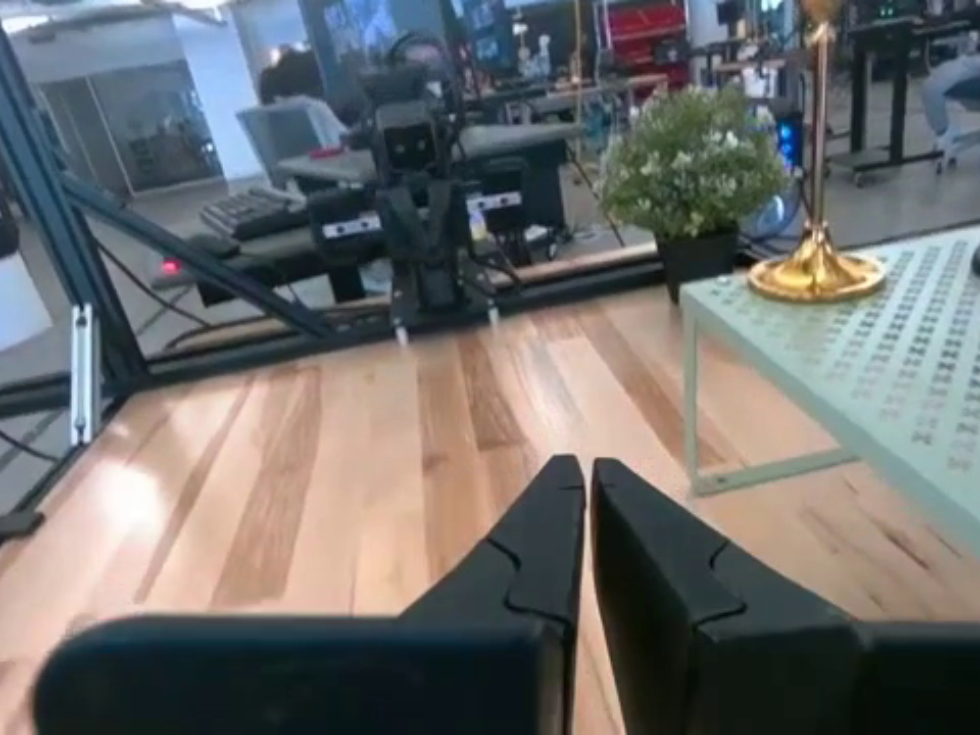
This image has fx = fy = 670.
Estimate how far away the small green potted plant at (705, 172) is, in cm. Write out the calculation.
Physical span ≈ 15.1 cm
Edge pixels: (635, 225), (768, 126)
Span in pixels = √((768 − 635)² + (225 − 126)²) = 166 px
Distance = focal length × physical span ÷ span in pixels = 670 × 15.1 ÷ 166 = 60.9 cm
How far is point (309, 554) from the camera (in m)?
0.419
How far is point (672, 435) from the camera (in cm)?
47.8
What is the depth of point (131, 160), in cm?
401.6
